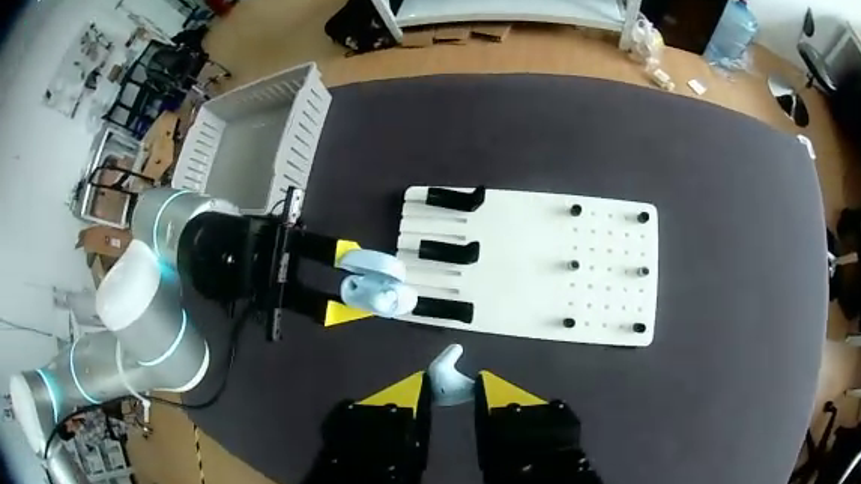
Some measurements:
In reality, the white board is 15.8 cm wide.
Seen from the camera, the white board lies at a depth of 33.3 cm.
